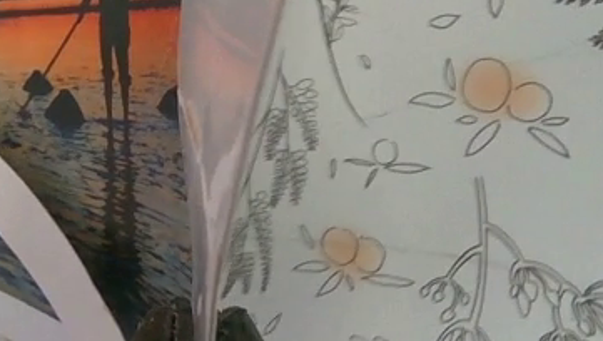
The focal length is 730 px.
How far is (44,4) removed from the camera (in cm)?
22.9

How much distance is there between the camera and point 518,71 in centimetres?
17.5

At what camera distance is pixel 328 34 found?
19.1 cm

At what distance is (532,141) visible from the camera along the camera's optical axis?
0.581ft

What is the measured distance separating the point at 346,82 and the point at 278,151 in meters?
0.028

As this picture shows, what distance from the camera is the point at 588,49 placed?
0.552 feet

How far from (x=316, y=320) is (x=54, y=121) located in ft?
0.352

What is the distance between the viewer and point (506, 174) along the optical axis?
0.181 m

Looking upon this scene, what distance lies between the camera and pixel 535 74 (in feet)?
0.570

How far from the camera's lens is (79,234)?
0.789 ft

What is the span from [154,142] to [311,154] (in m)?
0.052

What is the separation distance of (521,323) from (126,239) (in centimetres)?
11.8

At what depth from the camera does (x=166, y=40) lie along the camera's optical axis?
21.3 cm

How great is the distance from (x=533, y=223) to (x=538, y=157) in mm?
15

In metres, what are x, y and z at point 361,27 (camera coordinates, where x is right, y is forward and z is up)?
(0.015, 0.187, 0.037)

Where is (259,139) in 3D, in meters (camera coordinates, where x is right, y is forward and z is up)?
(-0.012, 0.205, 0.009)

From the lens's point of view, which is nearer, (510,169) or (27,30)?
(510,169)

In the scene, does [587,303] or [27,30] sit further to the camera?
[27,30]

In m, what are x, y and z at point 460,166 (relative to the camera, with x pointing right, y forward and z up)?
(0.037, 0.185, 0.002)

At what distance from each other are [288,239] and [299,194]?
0.045ft
